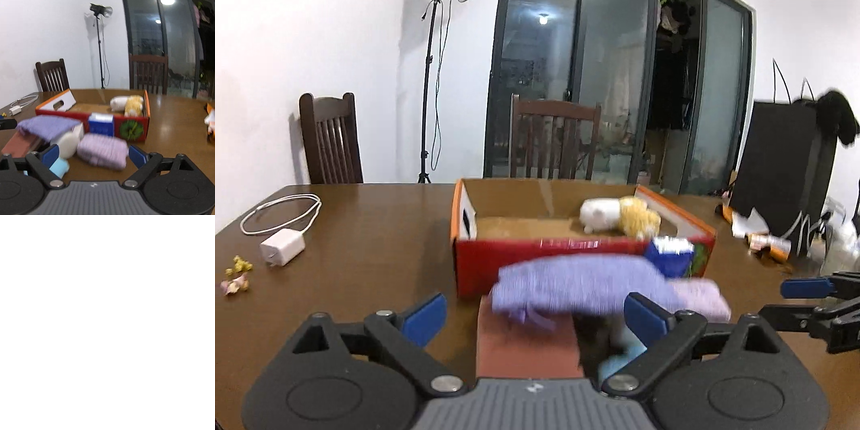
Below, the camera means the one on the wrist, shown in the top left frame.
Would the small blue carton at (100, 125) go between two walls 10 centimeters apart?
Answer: yes
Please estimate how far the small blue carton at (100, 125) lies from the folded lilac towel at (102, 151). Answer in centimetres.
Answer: around 5.5 centimeters
